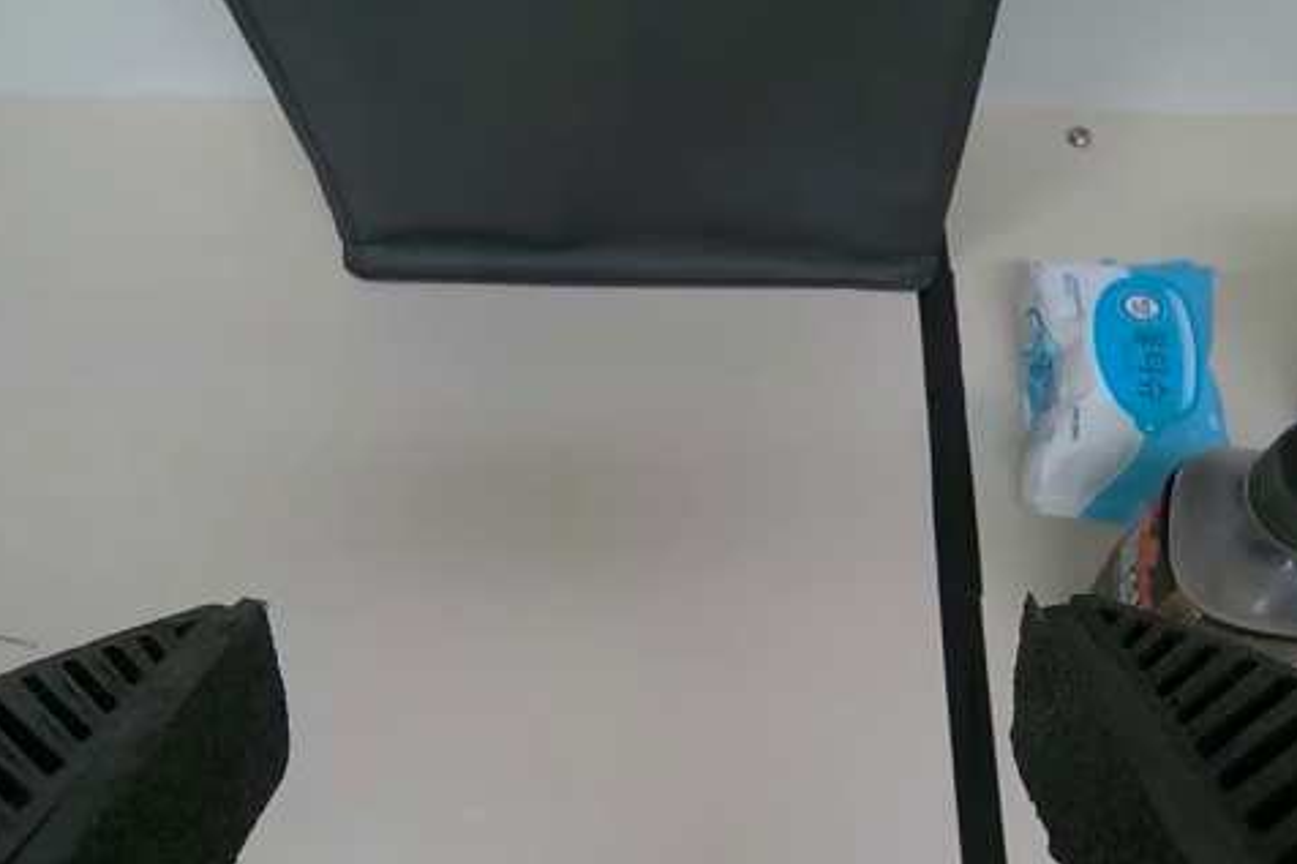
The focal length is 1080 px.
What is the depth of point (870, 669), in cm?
45.9
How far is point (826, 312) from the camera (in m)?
0.54
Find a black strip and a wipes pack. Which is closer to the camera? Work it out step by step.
Black strip: at (946, 396), depth ≈ 51.9 cm
Wipes pack: at (1115, 336), depth ≈ 46.9 cm
Depths: 46.9 < 51.9
Answer: wipes pack
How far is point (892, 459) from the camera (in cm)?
50.4
